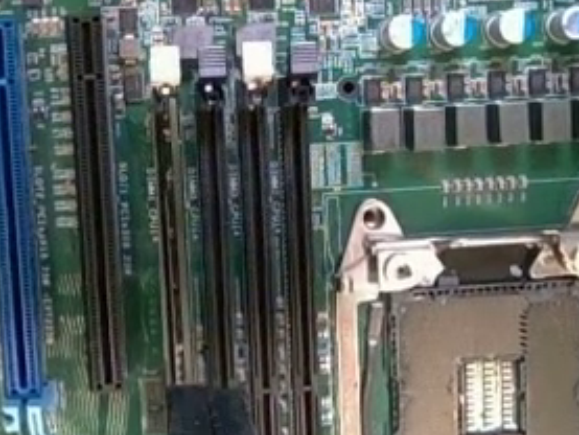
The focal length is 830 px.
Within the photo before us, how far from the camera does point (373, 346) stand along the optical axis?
216 millimetres

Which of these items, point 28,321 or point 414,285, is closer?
point 28,321

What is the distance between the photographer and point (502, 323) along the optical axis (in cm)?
22.1

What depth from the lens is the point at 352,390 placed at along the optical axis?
21.6 centimetres

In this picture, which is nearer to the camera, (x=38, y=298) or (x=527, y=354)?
(x=38, y=298)

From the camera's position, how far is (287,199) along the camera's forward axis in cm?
20.6

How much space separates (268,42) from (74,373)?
0.311 feet

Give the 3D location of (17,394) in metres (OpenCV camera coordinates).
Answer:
(-0.065, 0.043, 0.192)

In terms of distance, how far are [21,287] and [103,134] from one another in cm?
4.2

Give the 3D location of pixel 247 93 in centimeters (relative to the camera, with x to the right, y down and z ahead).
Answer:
(-1.0, -2.9, 19.5)

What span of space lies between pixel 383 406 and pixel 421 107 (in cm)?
7.6

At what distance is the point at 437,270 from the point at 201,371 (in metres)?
0.064

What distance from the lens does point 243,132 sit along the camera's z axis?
20.1 centimetres

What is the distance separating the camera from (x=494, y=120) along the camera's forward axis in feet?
0.691

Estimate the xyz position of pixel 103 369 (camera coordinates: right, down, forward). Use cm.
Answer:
(-4.6, 3.7, 19.9)

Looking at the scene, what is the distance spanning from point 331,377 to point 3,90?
108 mm

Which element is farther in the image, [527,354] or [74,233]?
[527,354]

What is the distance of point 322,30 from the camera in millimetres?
205

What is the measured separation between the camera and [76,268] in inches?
7.91

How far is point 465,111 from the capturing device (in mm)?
210
